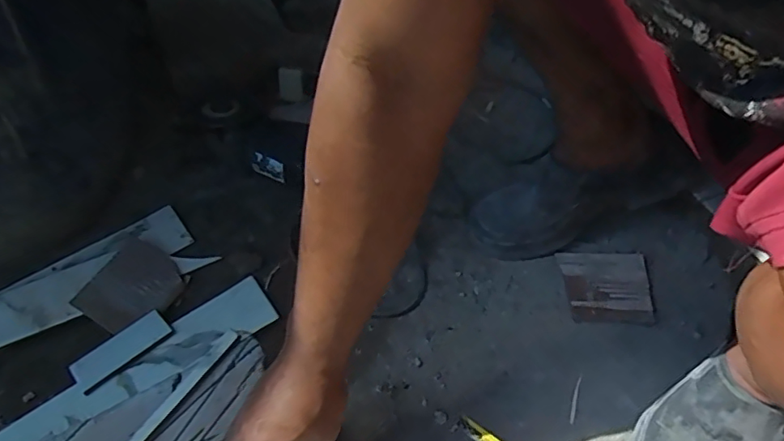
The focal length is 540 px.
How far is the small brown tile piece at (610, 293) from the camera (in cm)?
62.9
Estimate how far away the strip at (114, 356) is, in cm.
63.6
